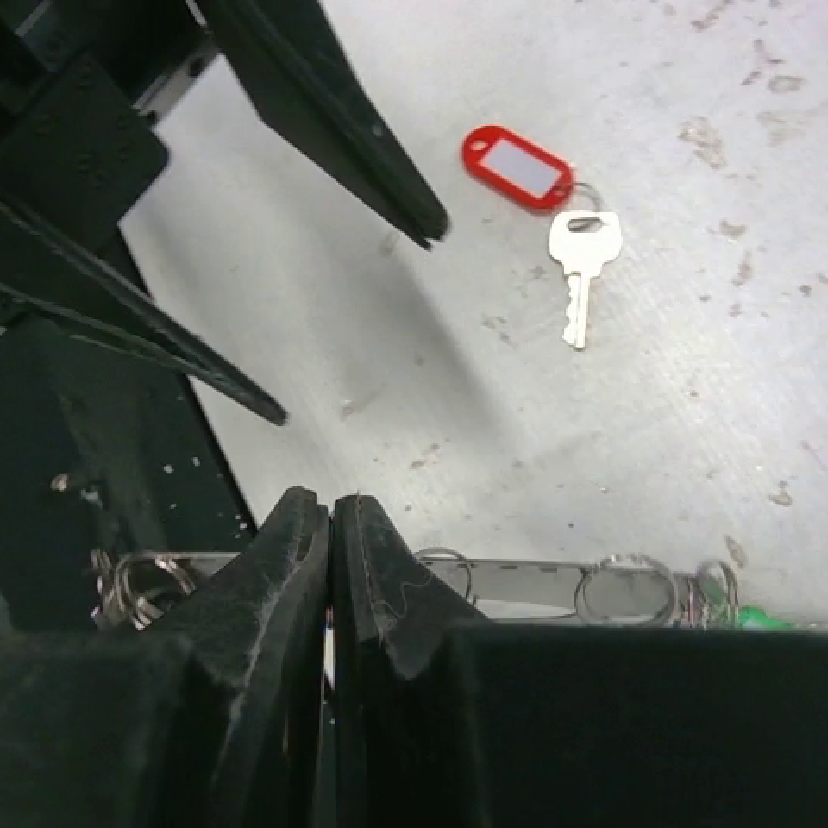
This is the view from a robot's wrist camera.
longest side of the glossy red plastic tag - 1.9 inches
the glossy red plastic tag measured width - 0.9 inches
depth at the bright silver metal key - 11.2 inches
the glossy red plastic tag z-depth - 11.6 inches
